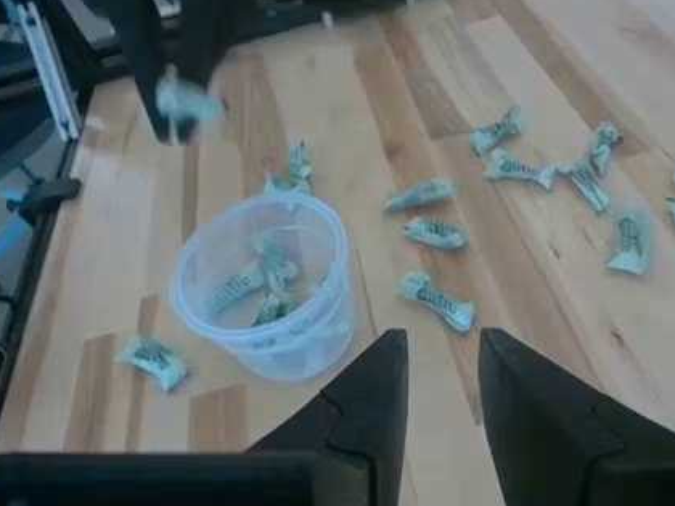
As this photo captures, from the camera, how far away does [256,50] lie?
66.1cm

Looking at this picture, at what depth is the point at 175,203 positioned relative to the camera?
503mm

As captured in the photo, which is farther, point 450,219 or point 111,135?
point 111,135

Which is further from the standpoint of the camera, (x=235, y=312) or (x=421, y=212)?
(x=421, y=212)

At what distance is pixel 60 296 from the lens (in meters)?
0.460

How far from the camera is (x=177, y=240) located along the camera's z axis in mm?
470

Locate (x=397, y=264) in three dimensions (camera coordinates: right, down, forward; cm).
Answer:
(4.6, 0.8, 39.1)

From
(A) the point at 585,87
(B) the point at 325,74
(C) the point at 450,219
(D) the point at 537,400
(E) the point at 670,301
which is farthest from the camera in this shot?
(B) the point at 325,74

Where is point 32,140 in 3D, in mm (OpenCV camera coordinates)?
(-821, -305, 1504)

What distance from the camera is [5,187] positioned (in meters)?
1.616

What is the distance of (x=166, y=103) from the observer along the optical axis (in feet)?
0.723

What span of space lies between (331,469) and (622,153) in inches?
17.49

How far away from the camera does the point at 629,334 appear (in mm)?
308

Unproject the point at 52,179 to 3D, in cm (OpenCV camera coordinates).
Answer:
(-29.7, -7.8, 58.0)

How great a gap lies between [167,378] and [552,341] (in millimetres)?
258

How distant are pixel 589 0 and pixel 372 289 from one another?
442 mm

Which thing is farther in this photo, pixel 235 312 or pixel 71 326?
pixel 71 326

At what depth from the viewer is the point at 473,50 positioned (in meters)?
0.548

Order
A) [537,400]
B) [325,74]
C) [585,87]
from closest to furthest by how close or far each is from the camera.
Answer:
[537,400], [585,87], [325,74]

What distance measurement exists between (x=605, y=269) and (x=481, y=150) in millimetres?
153

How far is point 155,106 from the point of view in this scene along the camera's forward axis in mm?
223

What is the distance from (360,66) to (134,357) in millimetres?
381

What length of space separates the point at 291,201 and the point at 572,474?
0.288 metres
